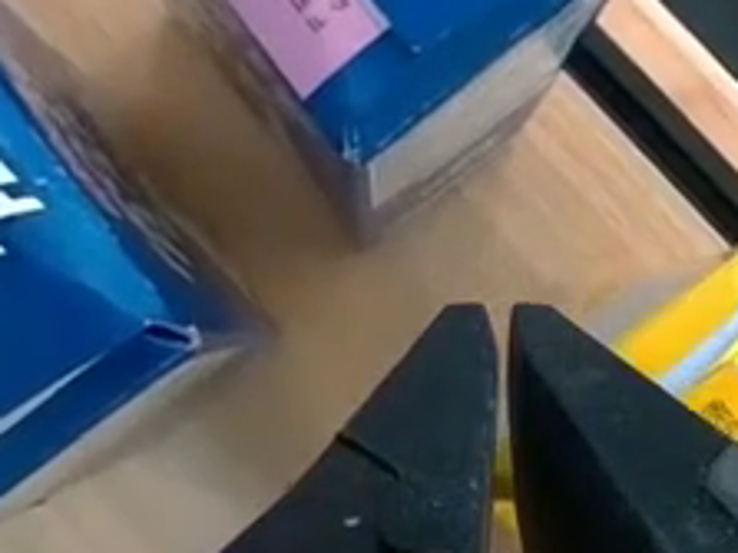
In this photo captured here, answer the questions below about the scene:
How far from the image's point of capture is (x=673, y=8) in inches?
24.85

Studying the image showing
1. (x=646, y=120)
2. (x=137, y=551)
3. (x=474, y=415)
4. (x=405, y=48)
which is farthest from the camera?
(x=646, y=120)

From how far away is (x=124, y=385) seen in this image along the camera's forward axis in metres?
0.12

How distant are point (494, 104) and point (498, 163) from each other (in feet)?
0.30

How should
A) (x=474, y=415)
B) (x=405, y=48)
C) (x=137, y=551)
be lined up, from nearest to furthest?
1. (x=474, y=415)
2. (x=405, y=48)
3. (x=137, y=551)

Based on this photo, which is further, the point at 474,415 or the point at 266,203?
the point at 266,203

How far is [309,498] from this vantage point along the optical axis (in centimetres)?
6.8

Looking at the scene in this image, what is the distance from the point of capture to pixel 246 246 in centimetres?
23.5

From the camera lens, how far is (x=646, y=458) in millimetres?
72

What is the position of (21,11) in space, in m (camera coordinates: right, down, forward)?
(-0.077, -0.059, 0.239)

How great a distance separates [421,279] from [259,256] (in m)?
0.04

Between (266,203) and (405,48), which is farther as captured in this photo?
(266,203)

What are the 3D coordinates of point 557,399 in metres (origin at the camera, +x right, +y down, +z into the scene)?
(0.014, 0.009, 0.083)

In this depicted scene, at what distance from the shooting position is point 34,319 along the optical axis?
11.1cm

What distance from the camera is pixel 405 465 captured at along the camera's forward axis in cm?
7.2

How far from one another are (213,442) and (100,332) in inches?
4.91

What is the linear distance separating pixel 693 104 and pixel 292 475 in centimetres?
13.8

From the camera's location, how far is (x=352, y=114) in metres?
0.11

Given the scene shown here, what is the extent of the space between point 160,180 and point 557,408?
0.552ft

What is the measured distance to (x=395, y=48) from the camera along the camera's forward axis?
11.2cm

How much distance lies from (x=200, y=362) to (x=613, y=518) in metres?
0.07

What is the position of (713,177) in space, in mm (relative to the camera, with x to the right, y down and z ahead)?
(86, -25, 262)

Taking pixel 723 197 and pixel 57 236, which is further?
pixel 723 197
